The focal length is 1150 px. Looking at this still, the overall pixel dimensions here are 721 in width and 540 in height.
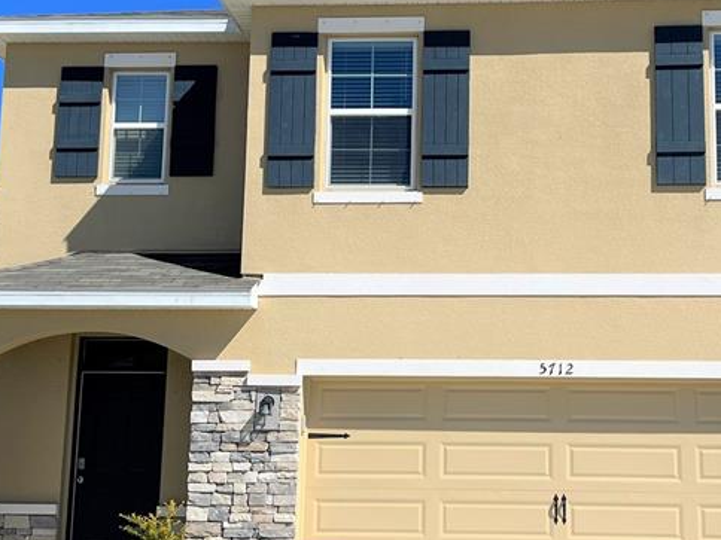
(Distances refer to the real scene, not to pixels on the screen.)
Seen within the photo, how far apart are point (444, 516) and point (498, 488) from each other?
0.56m

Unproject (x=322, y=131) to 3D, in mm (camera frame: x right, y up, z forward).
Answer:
(-363, 1356, 11313)

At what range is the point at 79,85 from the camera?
12.7 m

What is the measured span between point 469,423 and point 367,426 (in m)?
0.97

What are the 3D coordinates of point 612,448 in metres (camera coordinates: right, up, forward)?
(2.34, -1.65, 10.59)

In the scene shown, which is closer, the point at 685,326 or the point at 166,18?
the point at 685,326

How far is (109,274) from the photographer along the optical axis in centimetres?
1137

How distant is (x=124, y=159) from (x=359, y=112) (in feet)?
9.60

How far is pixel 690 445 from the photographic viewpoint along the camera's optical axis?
10.5 metres

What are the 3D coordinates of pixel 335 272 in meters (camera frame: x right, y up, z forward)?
(-0.22, -0.03, 10.99)

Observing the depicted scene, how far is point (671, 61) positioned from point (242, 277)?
4.58m

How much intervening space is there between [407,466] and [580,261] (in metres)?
2.51

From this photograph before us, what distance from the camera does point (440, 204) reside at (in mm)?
10995

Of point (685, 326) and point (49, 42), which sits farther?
point (49, 42)

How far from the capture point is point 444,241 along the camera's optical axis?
35.8 ft

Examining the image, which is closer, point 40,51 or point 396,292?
point 396,292

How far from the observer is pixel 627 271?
1059 centimetres

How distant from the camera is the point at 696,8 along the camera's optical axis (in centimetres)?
1085

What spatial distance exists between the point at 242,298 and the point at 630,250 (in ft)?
11.9

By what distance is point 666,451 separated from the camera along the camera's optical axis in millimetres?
10499

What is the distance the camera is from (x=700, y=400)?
10506 millimetres
